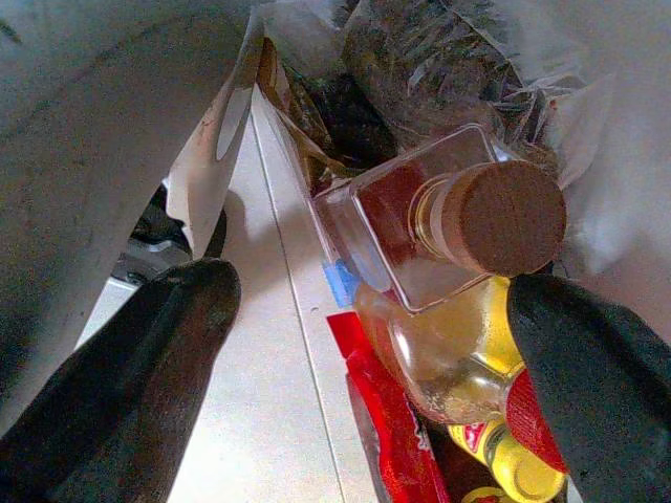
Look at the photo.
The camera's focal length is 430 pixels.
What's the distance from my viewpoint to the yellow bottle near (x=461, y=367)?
17.8 cm
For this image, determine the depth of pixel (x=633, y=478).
6.2 cm
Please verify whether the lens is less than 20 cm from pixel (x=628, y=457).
yes
